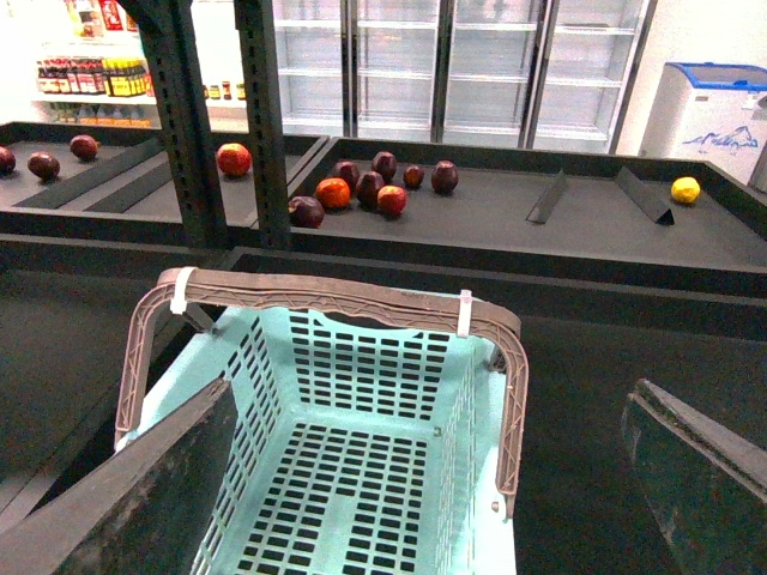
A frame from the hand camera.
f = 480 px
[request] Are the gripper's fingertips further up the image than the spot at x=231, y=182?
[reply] No
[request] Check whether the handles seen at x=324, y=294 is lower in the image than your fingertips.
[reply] No
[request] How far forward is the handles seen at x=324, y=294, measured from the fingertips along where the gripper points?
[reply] Roughly 21.7 cm
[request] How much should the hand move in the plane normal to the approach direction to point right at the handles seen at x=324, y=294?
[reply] 5.0 cm left, 10.1 cm down
